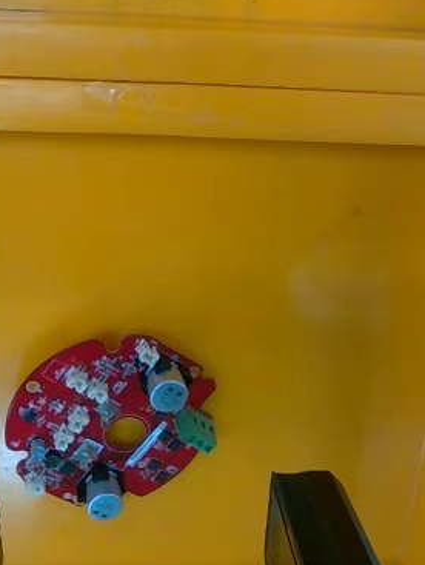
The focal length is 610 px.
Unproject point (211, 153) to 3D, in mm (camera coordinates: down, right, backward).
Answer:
(-52, 0, -241)

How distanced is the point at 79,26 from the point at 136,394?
16.3 centimetres

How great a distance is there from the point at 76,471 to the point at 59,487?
0.012 meters

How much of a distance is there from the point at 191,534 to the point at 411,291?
0.161 m

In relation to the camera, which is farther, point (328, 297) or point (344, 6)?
point (328, 297)

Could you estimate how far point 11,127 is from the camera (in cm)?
16.5

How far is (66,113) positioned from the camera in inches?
6.53

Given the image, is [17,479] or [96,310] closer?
[96,310]

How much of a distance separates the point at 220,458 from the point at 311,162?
146 mm

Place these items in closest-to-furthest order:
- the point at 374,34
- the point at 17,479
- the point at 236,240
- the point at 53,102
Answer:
the point at 53,102, the point at 374,34, the point at 236,240, the point at 17,479

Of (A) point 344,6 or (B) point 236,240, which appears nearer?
(A) point 344,6

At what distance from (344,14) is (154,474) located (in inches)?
8.57

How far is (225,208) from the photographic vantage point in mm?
252

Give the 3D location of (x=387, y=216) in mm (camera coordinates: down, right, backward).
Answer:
(-29, 73, -264)

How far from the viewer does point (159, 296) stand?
0.863 feet

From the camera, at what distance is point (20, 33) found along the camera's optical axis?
0.155 m

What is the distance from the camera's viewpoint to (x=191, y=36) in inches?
6.42

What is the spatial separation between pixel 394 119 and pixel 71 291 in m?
0.146

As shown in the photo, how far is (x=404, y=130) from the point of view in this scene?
0.184 metres

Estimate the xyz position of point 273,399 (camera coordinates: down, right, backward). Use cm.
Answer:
(5.3, 2.7, -29.3)

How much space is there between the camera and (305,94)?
17.5 centimetres

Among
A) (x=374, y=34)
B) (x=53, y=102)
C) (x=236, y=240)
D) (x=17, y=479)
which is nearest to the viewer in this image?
(x=53, y=102)

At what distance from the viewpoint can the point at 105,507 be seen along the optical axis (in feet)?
0.897
